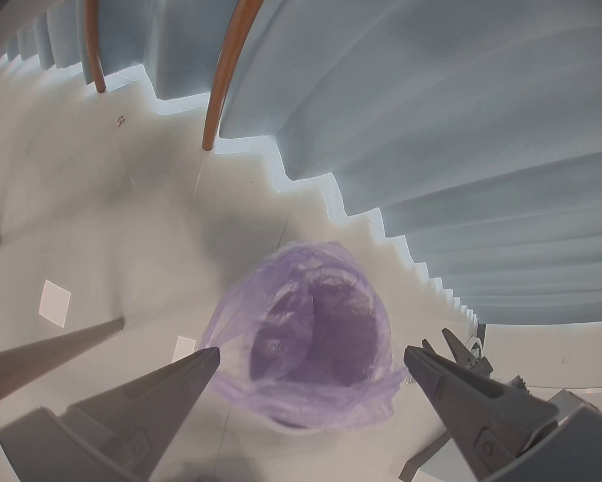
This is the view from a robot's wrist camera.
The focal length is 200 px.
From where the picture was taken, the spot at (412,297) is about 0.763 meters away.
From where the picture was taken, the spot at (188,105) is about 0.411 meters away.
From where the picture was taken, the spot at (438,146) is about 0.321 meters away.
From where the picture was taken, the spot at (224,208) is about 0.427 meters away.
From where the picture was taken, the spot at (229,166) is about 0.449 meters away.
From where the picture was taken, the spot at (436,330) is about 0.859 meters away.
